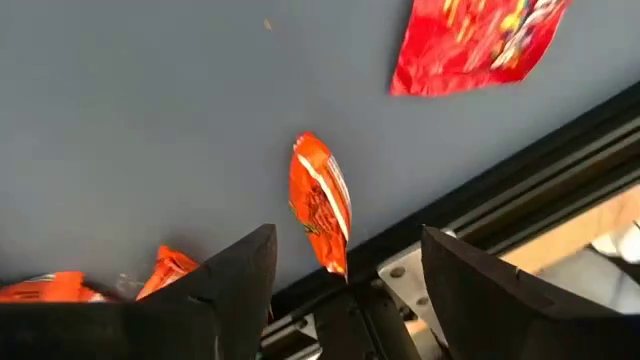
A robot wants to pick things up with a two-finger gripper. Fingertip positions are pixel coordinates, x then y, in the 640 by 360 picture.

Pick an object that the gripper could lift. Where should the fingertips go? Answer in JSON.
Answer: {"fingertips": [[272, 216], [366, 197]]}

